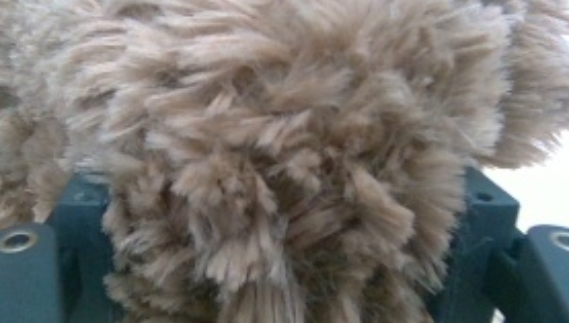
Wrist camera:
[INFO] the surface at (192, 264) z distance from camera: 7.1cm
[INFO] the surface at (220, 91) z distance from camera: 6.8cm
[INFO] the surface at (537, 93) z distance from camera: 8.1cm
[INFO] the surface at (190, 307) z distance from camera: 7.2cm
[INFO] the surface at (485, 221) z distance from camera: 7.7cm
